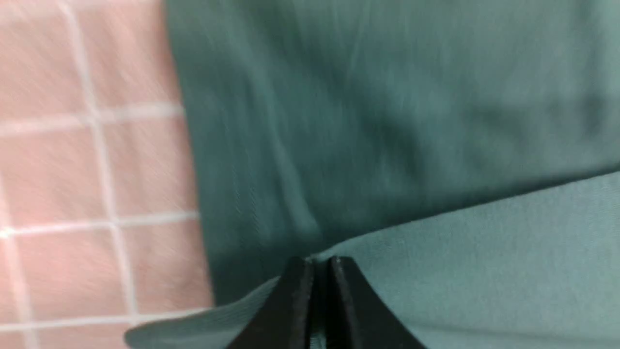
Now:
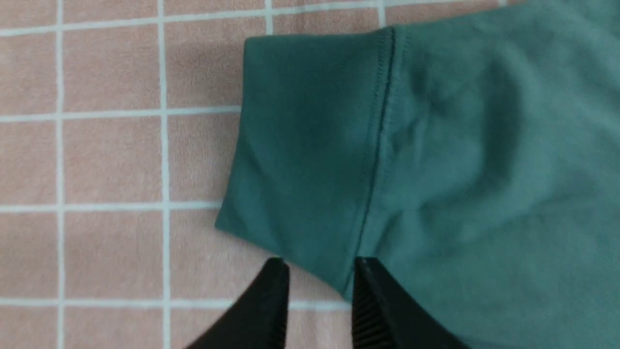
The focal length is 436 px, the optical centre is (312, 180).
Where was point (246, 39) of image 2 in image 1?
out of view
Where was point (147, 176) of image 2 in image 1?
out of view
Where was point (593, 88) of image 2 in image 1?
out of view
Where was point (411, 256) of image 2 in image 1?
out of view
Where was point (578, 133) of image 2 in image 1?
out of view
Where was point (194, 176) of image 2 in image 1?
out of view
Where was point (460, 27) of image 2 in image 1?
out of view
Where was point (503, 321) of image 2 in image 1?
out of view
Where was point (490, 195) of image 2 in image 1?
out of view
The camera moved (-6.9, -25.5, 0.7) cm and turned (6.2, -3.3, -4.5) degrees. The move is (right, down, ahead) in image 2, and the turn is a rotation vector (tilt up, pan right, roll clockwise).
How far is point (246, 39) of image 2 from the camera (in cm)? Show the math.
In image 1: out of view, so can't triangulate
Estimated depth ≈ 18.3 cm
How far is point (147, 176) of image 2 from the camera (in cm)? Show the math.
In image 1: out of view, so can't triangulate
Estimated depth ≈ 18.6 cm
